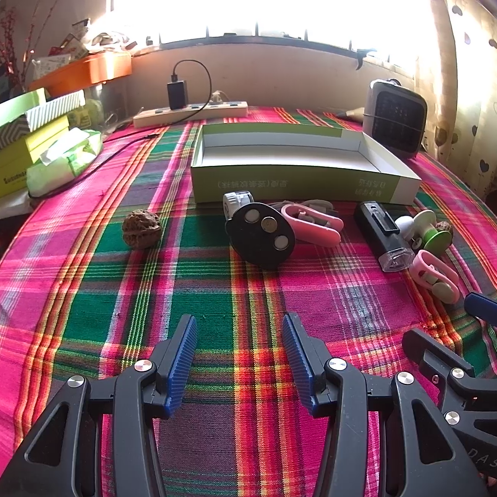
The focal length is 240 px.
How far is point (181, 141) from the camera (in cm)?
33.4
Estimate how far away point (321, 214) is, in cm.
16.9
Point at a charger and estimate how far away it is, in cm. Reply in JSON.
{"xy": [177, 95], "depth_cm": 41.1}
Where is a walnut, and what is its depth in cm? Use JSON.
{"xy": [141, 229], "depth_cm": 15.5}
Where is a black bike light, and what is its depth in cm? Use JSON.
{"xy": [384, 238], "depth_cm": 15.1}
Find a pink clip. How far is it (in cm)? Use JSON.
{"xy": [311, 224], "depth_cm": 16.0}
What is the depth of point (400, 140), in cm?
30.0
